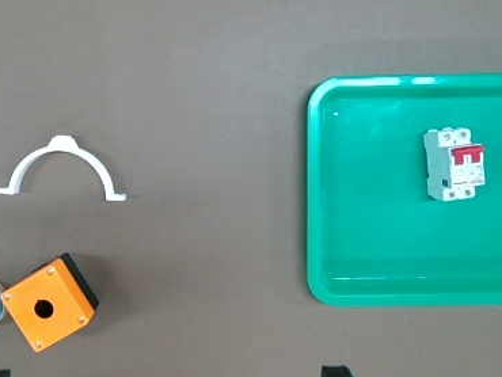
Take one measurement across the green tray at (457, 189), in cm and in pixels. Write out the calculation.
Real span ~ 26.3 cm
Endpoints: (457, 75), (457, 304)
Span in pixels = 304 - 75 = 229 px
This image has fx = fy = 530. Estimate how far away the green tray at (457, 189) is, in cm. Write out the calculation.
Distance = focal length * real span / span in pixels = 530 * 26.3 / 229 = 60.9 cm
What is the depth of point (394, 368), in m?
0.65
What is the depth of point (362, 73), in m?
0.61
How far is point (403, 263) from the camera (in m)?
0.63
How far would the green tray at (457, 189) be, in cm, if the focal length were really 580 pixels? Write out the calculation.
Distance = focal length * real span / span in pixels = 580 * 26.3 / 229 = 66.6 cm
